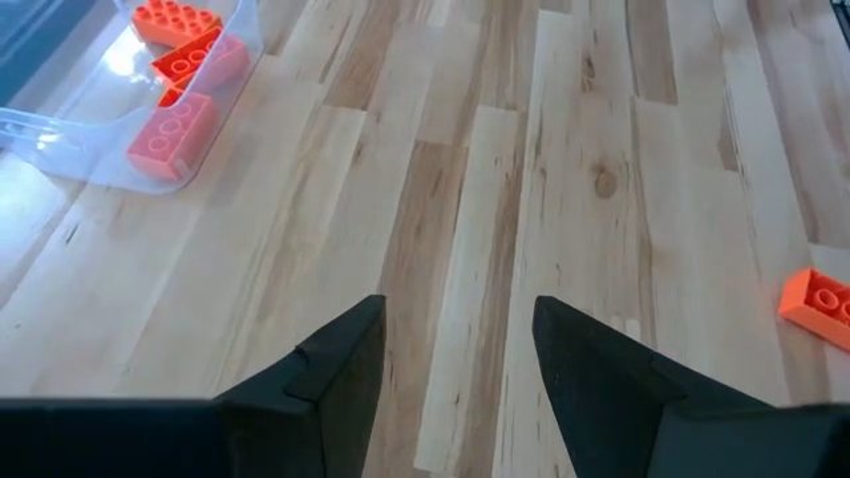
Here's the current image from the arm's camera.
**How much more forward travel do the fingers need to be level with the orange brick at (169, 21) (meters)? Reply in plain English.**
Projected onto the approach axis, the distance from the fingertips to the orange brick at (169, 21) comes to 0.29 metres.

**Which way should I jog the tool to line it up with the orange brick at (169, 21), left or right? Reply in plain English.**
Compared with the jaws, the orange brick at (169, 21) is off to the left.

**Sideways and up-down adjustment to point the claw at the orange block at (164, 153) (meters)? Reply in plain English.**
In the wrist camera view, aligning the jaws with the orange block at (164, 153) takes a move of 0.18 metres to the left and 0.02 metres up.

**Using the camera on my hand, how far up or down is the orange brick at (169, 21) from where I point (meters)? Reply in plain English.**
The up/down offset of the orange brick at (169, 21) from the tool axis, in the end effector's frame, is 0.11 metres up.

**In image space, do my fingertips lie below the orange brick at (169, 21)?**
Yes.

